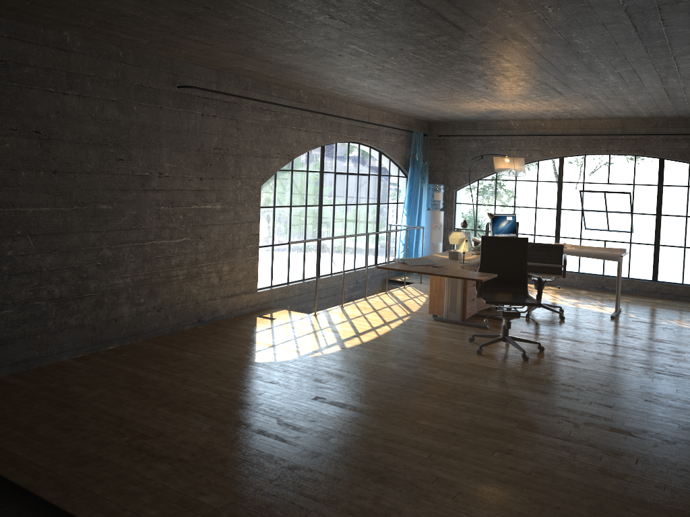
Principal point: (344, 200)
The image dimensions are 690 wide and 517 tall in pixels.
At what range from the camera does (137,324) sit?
17.0 feet

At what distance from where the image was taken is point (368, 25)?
3.93 meters

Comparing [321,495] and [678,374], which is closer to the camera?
[321,495]

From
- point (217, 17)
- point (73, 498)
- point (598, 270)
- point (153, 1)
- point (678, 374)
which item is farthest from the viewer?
point (598, 270)

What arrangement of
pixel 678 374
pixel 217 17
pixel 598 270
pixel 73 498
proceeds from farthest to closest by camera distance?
pixel 598 270 > pixel 678 374 > pixel 217 17 > pixel 73 498

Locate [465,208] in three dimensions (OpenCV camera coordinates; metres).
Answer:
(5.38, 0.34, 26.58)

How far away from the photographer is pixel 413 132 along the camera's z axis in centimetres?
940

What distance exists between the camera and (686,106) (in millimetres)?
7035

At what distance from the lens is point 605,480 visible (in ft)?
9.98

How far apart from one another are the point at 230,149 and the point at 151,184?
105 cm

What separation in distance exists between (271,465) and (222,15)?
2.70 metres

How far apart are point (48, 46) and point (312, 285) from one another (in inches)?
164

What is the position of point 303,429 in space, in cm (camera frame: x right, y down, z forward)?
(-25, 136, 353)

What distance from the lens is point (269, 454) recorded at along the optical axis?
319cm

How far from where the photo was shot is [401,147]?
30.6 feet

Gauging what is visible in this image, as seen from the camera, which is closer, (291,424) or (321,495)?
(321,495)

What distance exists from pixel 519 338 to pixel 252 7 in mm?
3696

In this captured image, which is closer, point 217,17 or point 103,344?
point 217,17

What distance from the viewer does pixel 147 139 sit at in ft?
17.0

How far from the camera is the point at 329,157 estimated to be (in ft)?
127

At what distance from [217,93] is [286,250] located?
30.9 m

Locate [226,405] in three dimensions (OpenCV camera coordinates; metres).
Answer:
(-0.77, 1.32, 3.84)

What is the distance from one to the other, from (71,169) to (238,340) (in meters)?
2.05
